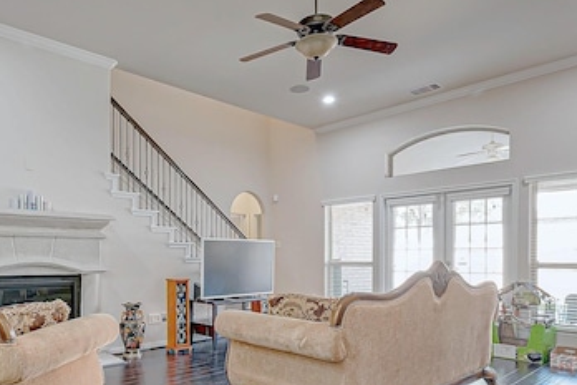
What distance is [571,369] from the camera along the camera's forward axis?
4.92 metres

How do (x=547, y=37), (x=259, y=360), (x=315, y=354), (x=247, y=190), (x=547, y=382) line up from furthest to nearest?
1. (x=247, y=190)
2. (x=547, y=37)
3. (x=547, y=382)
4. (x=259, y=360)
5. (x=315, y=354)

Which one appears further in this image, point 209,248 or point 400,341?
point 209,248

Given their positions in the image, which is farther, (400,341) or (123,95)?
(123,95)

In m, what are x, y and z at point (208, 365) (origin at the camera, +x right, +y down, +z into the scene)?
(-0.87, 1.87, 4.62)

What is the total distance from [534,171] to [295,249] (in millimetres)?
3703

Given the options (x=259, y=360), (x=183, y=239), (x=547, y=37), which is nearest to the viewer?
(x=259, y=360)

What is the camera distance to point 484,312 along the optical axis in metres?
3.83

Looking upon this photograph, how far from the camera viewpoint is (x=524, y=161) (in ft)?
20.4

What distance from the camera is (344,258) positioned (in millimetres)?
7721

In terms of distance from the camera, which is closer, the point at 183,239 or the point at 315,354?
the point at 315,354

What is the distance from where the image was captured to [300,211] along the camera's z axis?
8.30 m

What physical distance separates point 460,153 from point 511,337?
305 cm

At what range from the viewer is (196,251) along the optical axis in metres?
6.70

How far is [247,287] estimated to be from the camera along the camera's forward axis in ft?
20.5

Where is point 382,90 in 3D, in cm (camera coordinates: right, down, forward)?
(117, -131, 663)

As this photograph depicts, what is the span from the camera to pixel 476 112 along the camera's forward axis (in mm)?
6709

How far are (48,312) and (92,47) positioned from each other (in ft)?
11.8

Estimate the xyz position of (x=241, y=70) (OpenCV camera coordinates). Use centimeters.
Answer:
(-61, -142, 565)

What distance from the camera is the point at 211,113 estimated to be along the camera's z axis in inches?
324

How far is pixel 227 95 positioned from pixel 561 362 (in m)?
4.95

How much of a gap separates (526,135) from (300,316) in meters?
4.66

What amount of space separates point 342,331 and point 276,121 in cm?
708
